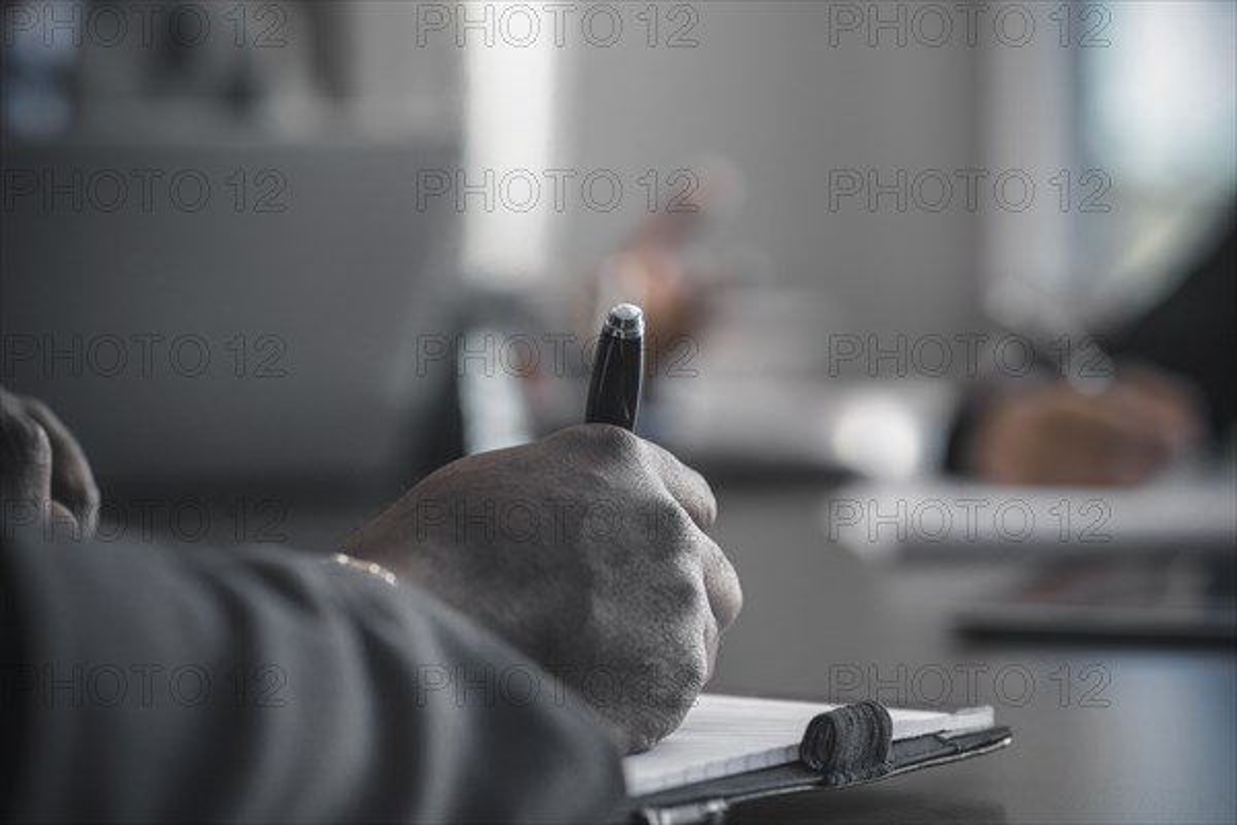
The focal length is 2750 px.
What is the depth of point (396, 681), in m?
0.71
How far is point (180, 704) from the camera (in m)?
0.67
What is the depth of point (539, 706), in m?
0.71
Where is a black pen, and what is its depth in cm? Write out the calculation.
Pixel: (617, 370)
Edges: (609, 423), (627, 304)
Span in pixels = √((627 - 609)² + (423 - 304)²) = 120 px
Actual span ≈ 3.7 cm
Depth = focal length × actual span / span in pixels = 2750 × 3.7 / 120 = 84.8 cm
